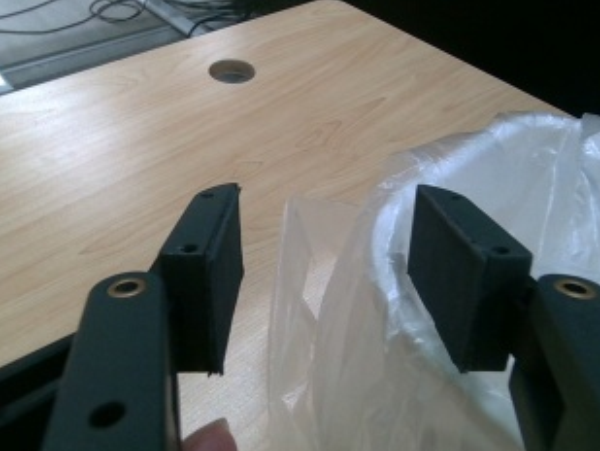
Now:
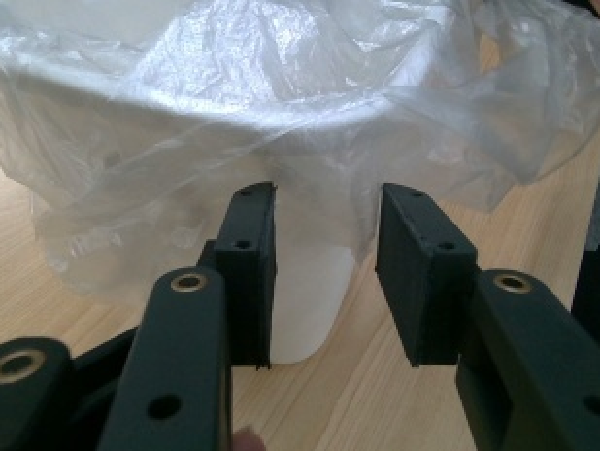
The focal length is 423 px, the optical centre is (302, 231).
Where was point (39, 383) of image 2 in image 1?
on the gripper
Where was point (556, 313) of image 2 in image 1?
on the gripper
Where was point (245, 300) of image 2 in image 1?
on the gripper
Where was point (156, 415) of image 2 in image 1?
on the gripper
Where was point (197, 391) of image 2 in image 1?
on the gripper
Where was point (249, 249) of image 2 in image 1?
on the gripper
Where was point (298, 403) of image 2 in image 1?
out of view
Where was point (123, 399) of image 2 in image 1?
on the gripper
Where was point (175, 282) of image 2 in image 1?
on the gripper
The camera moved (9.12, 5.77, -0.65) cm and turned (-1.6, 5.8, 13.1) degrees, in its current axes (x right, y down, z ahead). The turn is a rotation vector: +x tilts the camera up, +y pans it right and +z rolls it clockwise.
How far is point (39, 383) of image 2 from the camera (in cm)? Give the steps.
Same point in image 1: it moves with the camera, so can't triangulate
Depth by eye: about 5.4 cm
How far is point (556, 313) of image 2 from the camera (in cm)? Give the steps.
Same point in image 1: it moves with the camera, so can't triangulate
Depth by eye: about 6.6 cm
